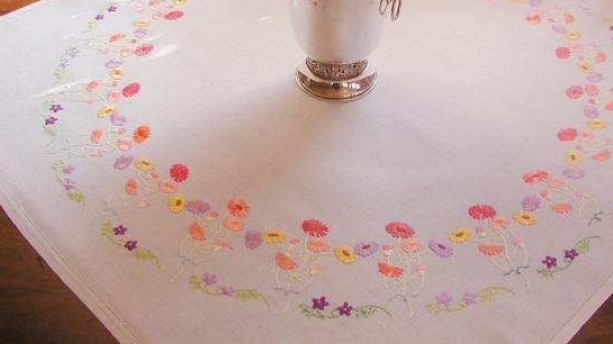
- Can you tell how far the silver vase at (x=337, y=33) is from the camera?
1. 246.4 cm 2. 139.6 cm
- 2
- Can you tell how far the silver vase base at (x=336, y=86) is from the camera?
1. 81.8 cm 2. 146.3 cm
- 2
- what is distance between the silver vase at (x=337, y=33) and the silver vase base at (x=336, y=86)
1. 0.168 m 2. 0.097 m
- 2
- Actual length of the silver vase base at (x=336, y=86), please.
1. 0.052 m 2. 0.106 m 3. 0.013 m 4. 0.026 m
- 2
